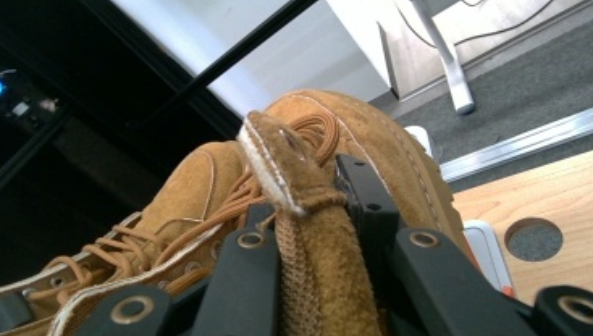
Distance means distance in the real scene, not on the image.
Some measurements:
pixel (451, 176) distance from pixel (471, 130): 0.22 m
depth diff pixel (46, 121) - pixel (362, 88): -0.57 m
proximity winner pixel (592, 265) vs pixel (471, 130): pixel (592, 265)
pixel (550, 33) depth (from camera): 1.37 m
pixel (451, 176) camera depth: 1.25 m
